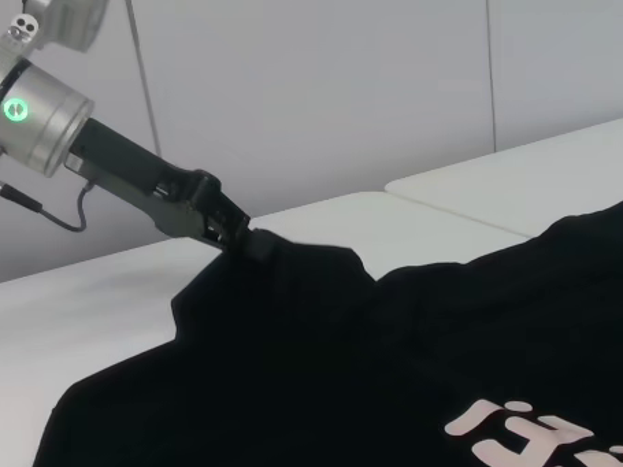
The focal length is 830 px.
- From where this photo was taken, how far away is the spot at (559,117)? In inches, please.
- 39.8 in or so.
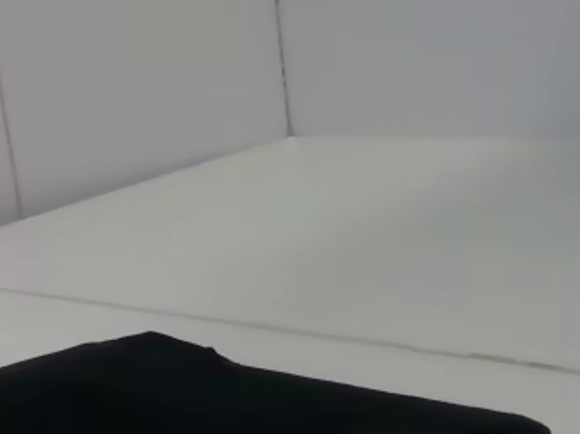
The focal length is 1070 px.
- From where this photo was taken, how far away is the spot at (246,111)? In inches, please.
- 50.4 in or so.
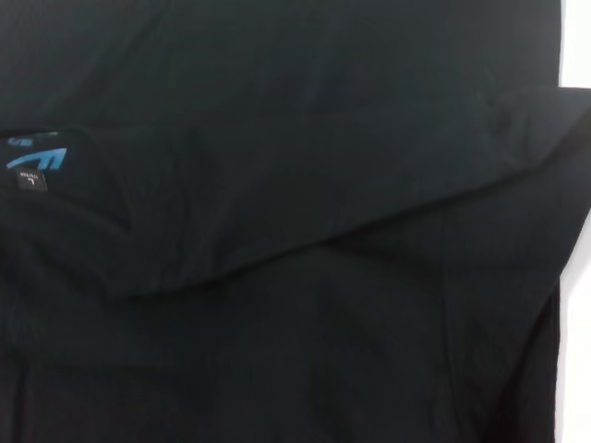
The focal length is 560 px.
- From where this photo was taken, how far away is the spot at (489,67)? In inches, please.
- 10.6 in or so.
